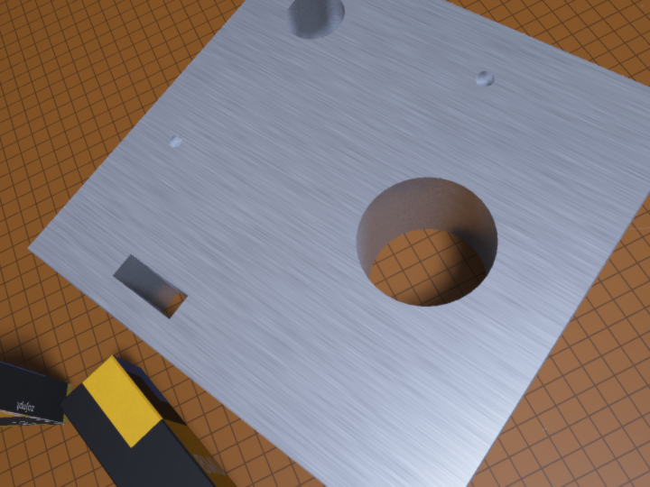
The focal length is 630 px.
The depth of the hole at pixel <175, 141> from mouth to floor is 0.5 cm.
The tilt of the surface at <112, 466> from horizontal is 0°.
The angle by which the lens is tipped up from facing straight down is 24°.
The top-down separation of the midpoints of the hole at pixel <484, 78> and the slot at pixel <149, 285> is 15.8 cm.
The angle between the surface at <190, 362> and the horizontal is 0°.
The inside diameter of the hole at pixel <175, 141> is 0.6 cm.
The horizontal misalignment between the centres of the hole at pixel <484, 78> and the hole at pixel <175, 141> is 13.2 cm.
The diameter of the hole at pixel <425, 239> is 5.2 cm.
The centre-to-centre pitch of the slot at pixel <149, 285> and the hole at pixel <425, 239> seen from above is 10.8 cm.
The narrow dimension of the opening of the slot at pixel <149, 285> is 1.1 cm.
